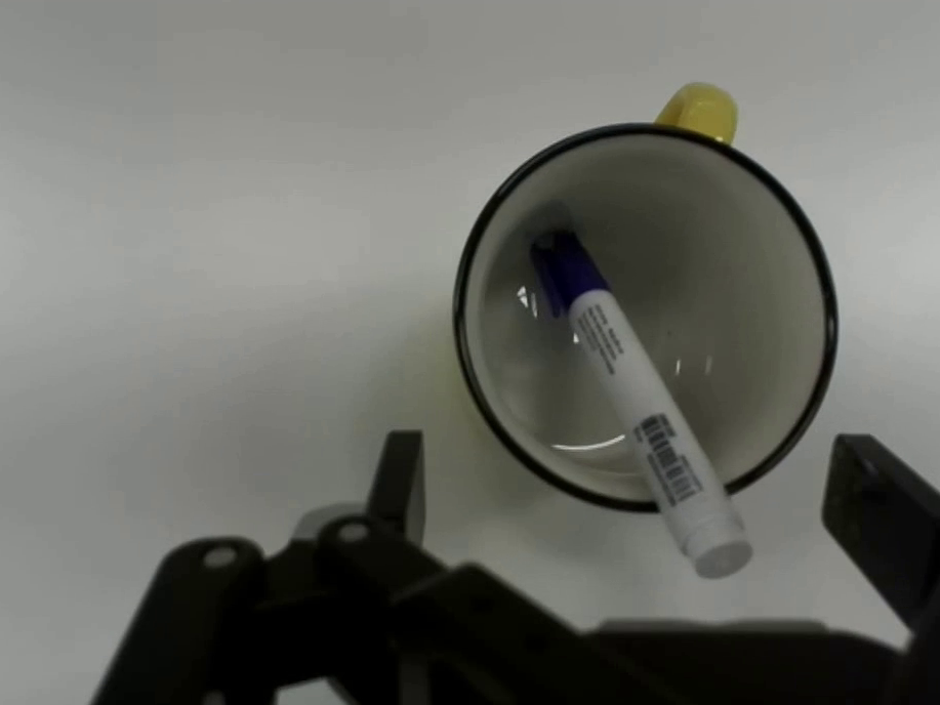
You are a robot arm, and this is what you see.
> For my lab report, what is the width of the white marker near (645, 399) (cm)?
roughly 1.4 cm
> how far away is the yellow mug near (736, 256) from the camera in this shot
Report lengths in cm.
roughly 20.8 cm
